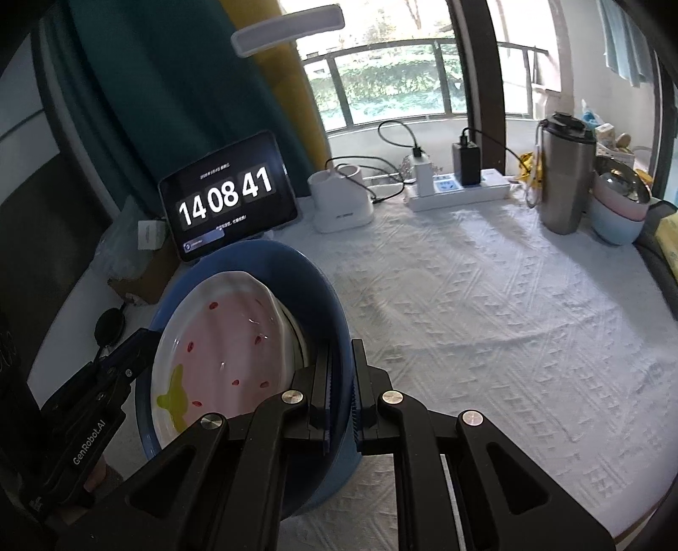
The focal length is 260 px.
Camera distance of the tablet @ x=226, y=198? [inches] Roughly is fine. ~17 inches
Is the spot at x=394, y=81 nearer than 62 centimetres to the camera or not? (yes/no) no
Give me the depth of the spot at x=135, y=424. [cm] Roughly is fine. ~23 centimetres
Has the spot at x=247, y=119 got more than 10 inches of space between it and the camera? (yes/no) yes
